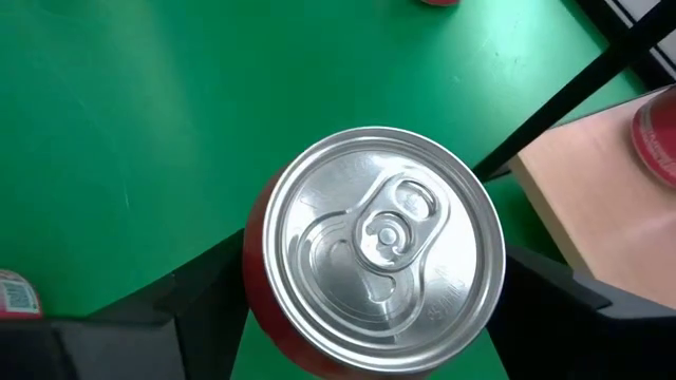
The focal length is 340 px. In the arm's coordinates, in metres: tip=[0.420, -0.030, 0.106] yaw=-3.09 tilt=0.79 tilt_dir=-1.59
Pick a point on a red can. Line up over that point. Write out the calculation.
Red can: at (380, 243)
Going straight down, the gripper lands at: (369, 245)
Error right in the picture ≈ -0.004 m
Error up in the picture ≈ -0.009 m
Picture right, in the arm's axes = (cos(yaw), sin(yaw)) = (cos(-3.09), sin(-3.09)) = (-0.999, -0.052)
Picture up, in the arm's axes = (-sin(yaw), cos(yaw)) = (0.052, -0.999)
Move = error right × picture right + error up × picture up = -0.004 × (-0.999, -0.052) + (-0.009) × (0.052, -0.999) = (0.004, 0.009) m
New position = tip + move = (0.420, -0.030) + (0.004, 0.009) = (0.424, -0.021) m
Distance to move = √(0.004² + 0.009²) = 0.010 m
Lined up before the move (within 0.02 m)? 0.010 < 0.02, so yes
